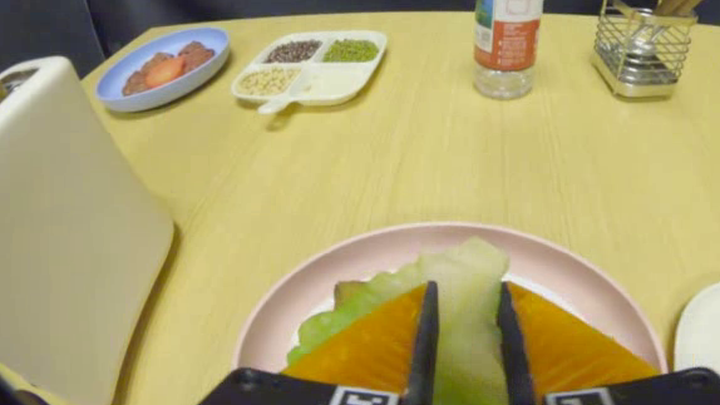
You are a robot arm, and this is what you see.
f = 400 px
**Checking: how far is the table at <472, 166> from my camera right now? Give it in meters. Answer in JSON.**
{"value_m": 0.311}

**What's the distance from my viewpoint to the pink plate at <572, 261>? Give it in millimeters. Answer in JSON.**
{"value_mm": 194}

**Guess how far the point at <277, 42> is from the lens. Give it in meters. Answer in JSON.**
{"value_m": 0.499}

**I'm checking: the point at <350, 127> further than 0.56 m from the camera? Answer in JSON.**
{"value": false}

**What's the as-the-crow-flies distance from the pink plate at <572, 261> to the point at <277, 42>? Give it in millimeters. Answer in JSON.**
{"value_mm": 472}

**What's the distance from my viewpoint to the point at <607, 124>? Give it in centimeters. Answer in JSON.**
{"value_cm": 31.7}

